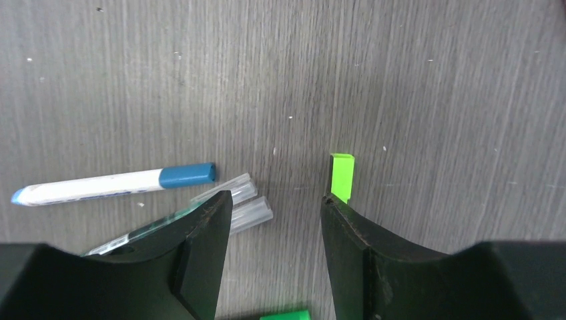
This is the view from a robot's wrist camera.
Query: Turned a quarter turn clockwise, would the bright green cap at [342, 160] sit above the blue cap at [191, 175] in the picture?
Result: no
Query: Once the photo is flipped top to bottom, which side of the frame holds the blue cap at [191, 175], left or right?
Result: left
